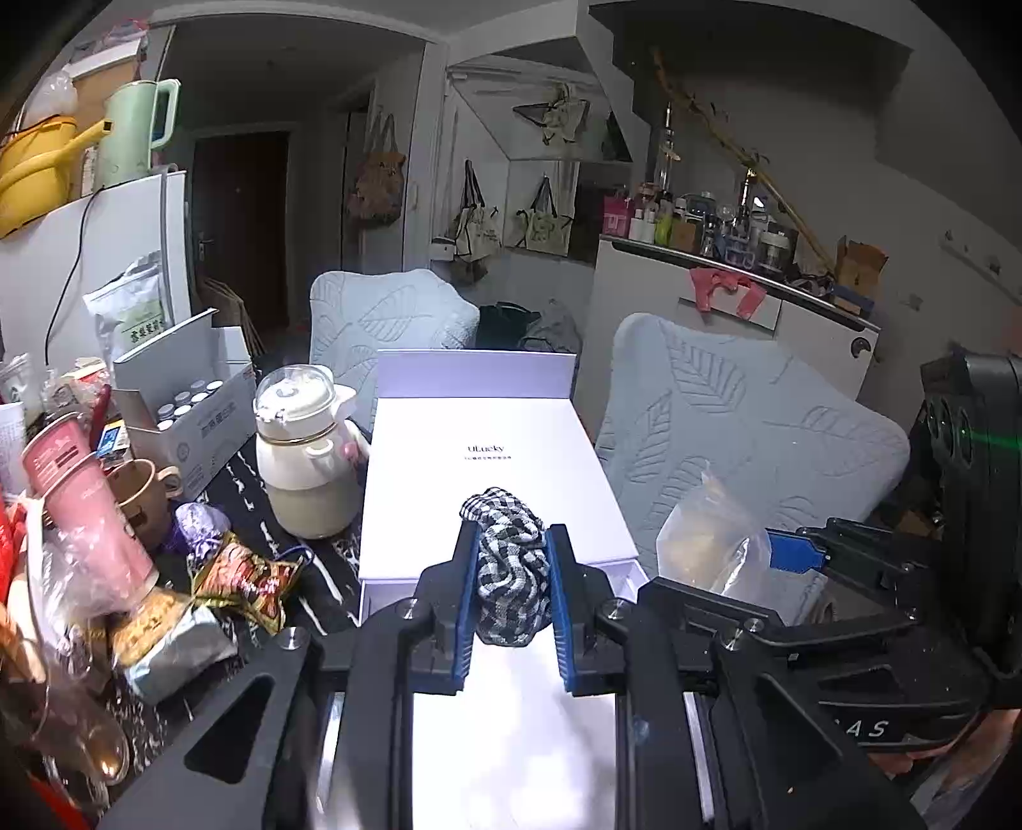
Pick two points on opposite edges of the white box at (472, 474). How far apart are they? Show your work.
True span ≈ 22.2 cm
Endpoints: (367, 486), (598, 460)
Apparent span = √((598 − 367)² + (486 − 460)²) = 232 px
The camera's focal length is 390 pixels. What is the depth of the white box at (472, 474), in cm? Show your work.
Distance = focal length × true span ÷ apparent span = 390 × 22.2 ÷ 232 = 37.3 cm
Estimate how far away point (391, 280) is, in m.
0.604
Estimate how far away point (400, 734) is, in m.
0.047
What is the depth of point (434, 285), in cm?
54.4
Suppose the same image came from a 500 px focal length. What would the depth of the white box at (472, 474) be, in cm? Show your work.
Distance = focal length × true span ÷ apparent span = 500 × 22.2 ÷ 232 = 47.8 cm
